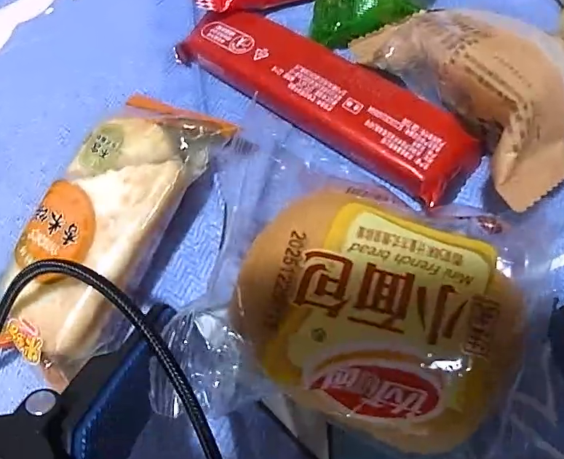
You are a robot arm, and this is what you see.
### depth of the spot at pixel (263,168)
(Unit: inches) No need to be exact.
6

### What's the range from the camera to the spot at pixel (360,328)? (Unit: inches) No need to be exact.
3

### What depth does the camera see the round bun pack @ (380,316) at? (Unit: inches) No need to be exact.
3

